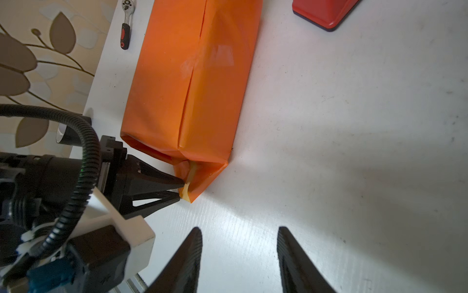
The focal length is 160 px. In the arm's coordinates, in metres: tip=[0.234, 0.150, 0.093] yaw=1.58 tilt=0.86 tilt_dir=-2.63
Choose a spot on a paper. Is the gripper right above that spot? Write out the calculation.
Paper: pixel (188, 188)
Spot straight below the gripper: (278, 215)
Offset right in the image ≈ -0.122 m
Offset up in the image ≈ 0.025 m
Image right, in the arm's axes = (cos(yaw), sin(yaw)) = (cos(1.58), sin(1.58)) = (-0.009, 1.000)
Image up, in the arm's axes = (-sin(yaw), cos(yaw)) = (-1.000, -0.009)
Move = offset right * image right + offset up * image up = -0.122 * (-0.009, 1.000) + 0.025 * (-1.000, -0.009) = (-0.024, -0.122) m
Goal = tip + move = (0.234, 0.150) + (-0.024, -0.122) = (0.210, 0.028) m
Distance to move = sqrt((-0.024)^2 + (-0.122)^2) = 0.124 m
Lined up (within 0.02 m)? 0.124 >= 0.02, so no
